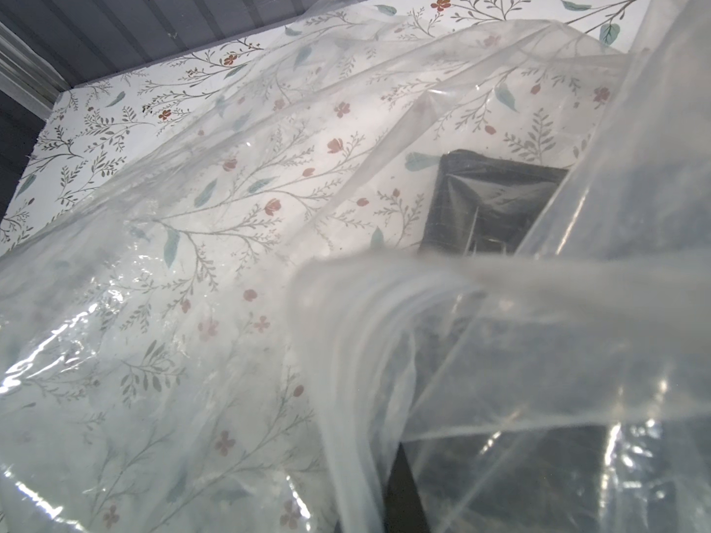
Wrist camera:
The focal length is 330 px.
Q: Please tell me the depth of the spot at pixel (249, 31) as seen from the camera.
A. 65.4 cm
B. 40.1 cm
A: B
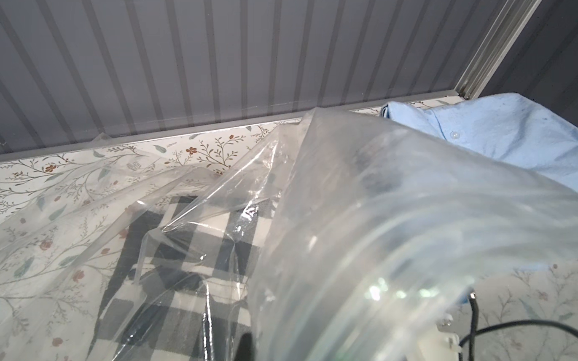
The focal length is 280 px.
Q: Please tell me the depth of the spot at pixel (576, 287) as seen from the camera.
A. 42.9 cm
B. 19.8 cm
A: A
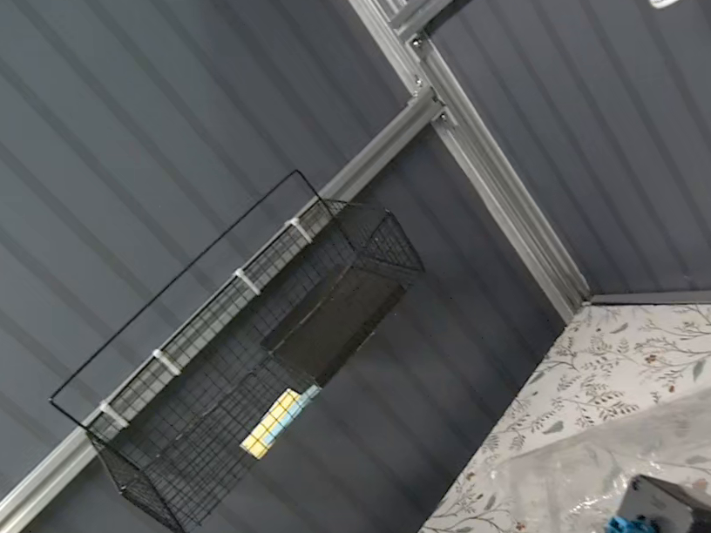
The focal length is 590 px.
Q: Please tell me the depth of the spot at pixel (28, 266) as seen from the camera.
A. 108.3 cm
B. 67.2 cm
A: B
